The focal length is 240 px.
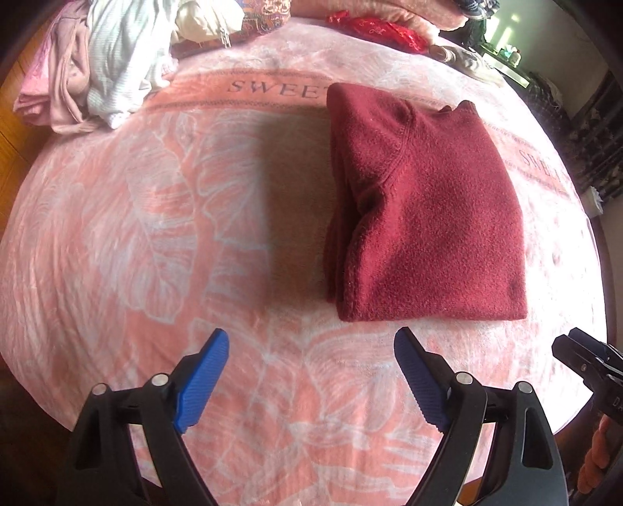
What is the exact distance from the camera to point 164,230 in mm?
222

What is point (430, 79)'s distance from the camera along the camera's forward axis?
1.168ft

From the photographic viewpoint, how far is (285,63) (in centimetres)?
33.3

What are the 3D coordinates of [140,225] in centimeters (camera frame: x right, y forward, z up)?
(-19.8, 22.2, 4.5)

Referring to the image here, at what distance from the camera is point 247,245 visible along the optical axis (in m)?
0.221

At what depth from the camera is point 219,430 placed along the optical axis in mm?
171

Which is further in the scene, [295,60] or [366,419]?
[295,60]

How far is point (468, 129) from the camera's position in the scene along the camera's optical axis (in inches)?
8.87

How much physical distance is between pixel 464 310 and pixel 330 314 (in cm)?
12.1

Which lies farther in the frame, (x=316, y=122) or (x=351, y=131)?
(x=316, y=122)

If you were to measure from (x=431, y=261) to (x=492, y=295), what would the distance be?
80mm

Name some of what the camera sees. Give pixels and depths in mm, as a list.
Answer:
- dark red knitted sweater (424, 202): 194 mm

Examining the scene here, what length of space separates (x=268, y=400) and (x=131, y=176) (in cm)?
32.4

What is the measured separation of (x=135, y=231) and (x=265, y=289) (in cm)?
17.4

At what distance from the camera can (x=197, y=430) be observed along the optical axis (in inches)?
6.62

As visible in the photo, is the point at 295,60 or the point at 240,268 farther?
the point at 295,60

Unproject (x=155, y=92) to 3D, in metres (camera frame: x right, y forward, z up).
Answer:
(-0.316, 0.311, 0.351)

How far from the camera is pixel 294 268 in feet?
0.711
